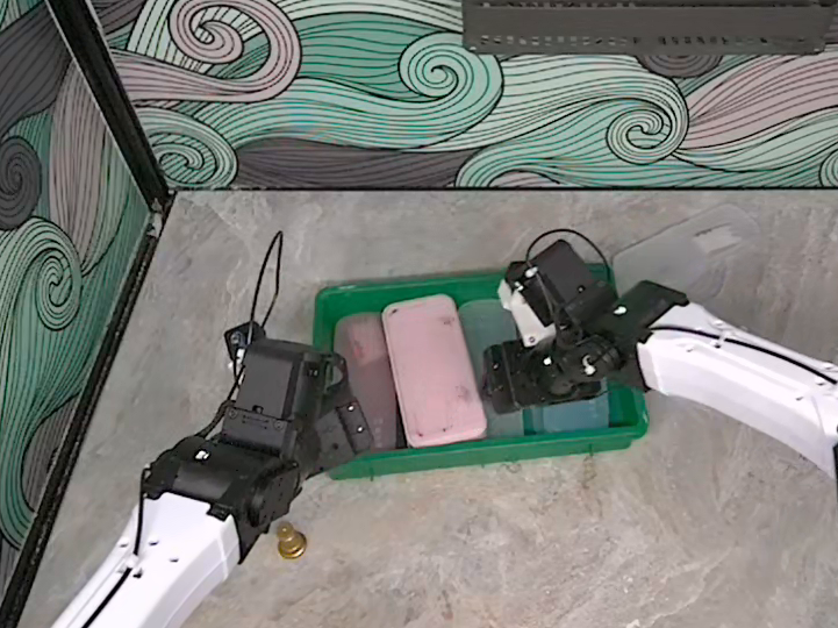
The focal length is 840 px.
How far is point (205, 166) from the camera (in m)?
1.248
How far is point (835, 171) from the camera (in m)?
1.264
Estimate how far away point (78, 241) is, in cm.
107.4
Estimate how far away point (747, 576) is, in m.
0.879
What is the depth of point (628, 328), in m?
0.663
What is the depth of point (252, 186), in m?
1.266
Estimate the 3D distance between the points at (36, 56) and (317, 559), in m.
0.661
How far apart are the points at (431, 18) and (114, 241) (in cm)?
54.0
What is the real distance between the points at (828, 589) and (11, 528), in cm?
88.0
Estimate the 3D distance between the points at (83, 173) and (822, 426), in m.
0.959
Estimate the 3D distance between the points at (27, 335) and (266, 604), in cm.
41.3
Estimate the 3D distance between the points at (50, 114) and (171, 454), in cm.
62.3
